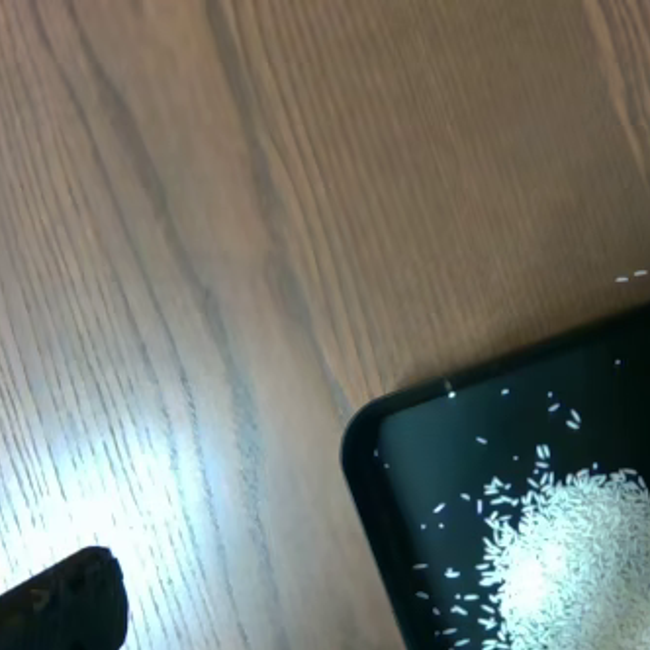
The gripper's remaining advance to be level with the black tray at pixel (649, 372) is 8.5 inches.
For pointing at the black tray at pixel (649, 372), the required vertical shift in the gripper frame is down.
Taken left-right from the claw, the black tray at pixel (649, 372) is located 5.1 inches right.
